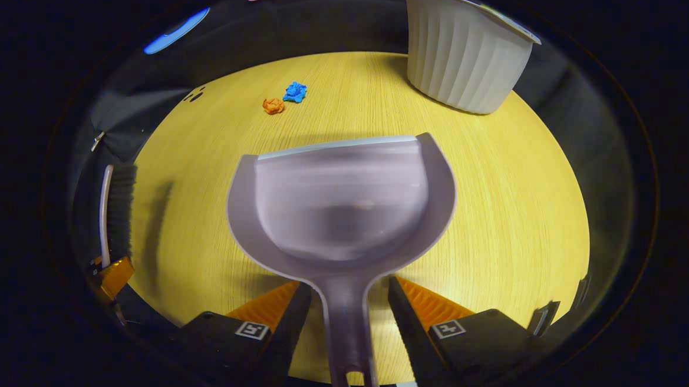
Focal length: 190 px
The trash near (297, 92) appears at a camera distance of 28.6 cm.
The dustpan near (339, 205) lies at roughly 17.5 cm from the camera.
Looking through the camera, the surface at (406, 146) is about 17.9 cm away.
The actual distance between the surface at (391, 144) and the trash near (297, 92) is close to 21.8 cm.
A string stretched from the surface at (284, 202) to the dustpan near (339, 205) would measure 5.2 cm.
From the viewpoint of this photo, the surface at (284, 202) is 17.9 cm away.
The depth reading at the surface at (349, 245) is 16.0 cm.
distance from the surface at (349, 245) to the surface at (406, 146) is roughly 11.9 cm
